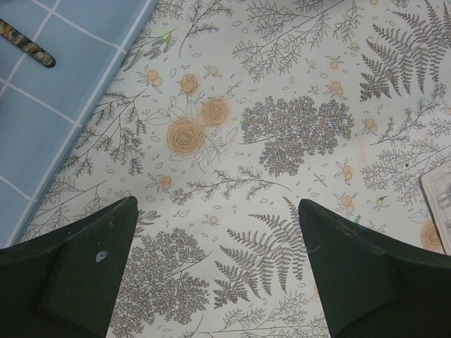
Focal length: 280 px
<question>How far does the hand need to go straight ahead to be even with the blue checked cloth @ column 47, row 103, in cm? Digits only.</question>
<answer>13.7</answer>
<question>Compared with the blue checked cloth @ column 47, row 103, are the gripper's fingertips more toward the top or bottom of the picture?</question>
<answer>bottom</answer>
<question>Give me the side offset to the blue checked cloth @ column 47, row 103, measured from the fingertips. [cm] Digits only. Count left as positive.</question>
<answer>16.7</answer>
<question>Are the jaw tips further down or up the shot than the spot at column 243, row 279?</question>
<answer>up</answer>
